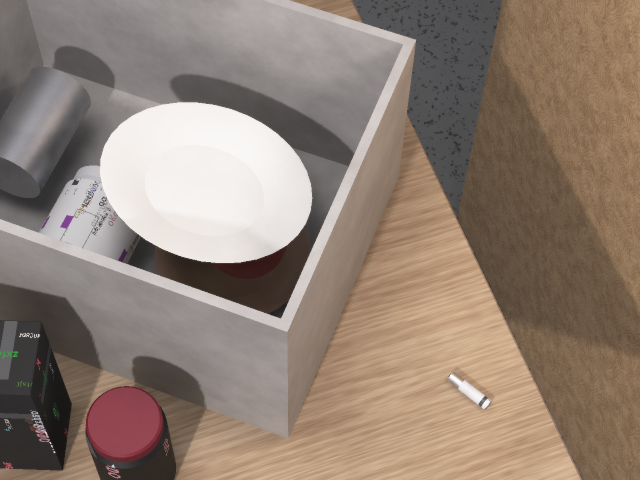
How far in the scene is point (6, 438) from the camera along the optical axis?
1.122 m

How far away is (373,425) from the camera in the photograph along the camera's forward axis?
3.982 feet

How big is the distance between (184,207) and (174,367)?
0.456 feet

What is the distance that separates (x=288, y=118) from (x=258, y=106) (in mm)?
32

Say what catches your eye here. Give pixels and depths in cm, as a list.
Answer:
- mug [39, 129]: 124.8 cm
- jar [129, 436]: 107.7 cm

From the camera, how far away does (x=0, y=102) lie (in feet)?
4.371

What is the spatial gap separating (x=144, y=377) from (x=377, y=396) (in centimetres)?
21.3

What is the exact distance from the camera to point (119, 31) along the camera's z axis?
51.12 inches

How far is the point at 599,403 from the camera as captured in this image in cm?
182.6

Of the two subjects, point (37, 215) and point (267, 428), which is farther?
point (37, 215)

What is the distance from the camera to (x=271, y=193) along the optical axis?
1.195 meters

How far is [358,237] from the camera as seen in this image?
1214mm

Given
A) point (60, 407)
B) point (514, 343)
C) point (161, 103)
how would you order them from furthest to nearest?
point (161, 103) > point (514, 343) > point (60, 407)

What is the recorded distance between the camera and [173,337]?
1107mm

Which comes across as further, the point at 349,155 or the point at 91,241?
the point at 349,155

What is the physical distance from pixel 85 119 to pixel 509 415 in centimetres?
52.2

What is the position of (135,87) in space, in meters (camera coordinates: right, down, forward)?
(-0.189, -0.156, 1.373)

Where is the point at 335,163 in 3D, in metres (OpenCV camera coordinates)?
(0.016, -0.077, 1.349)
